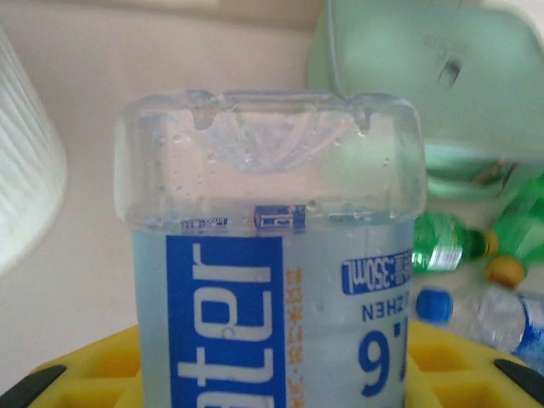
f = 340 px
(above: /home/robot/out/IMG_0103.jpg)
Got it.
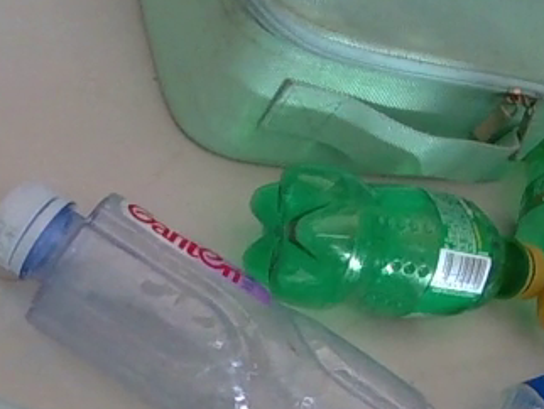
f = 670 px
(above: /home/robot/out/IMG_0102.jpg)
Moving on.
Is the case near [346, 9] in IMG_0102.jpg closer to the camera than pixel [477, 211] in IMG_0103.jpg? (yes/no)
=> yes
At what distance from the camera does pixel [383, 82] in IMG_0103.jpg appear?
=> 31.3 centimeters
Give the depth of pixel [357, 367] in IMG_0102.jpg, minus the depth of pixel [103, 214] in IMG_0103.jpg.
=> -6.8 centimeters
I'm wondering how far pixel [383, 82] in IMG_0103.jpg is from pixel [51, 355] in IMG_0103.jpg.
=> 36.2 centimeters
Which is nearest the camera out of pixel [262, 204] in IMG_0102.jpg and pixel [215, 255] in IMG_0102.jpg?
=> pixel [215, 255] in IMG_0102.jpg
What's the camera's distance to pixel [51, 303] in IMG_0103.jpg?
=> 26.9 centimeters
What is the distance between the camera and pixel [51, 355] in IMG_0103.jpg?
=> 25.4 centimeters
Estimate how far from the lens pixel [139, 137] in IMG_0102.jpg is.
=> 32.5 centimeters
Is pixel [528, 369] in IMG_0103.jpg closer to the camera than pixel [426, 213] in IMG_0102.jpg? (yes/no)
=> yes
